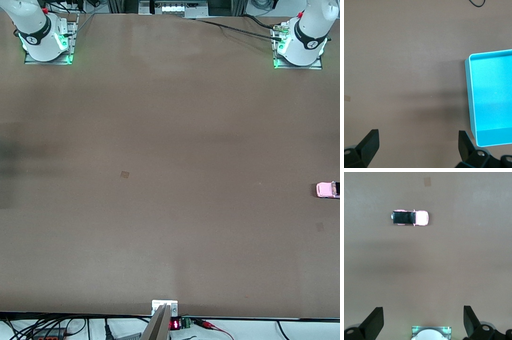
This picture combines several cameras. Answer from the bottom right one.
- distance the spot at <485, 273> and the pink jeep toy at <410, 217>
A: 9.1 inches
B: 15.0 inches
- B
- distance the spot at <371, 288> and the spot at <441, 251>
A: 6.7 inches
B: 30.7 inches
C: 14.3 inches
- C
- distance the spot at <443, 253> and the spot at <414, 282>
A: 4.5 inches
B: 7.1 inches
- B
